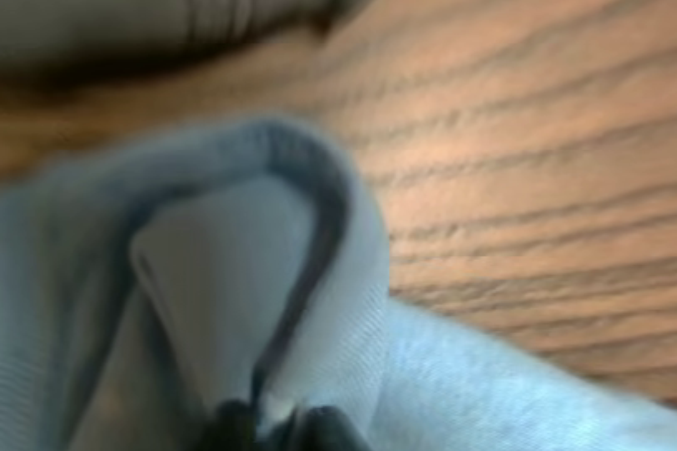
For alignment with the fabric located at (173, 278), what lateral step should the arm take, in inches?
It comes to 0.8 in left.
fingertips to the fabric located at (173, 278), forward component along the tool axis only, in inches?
About 0.8 in.
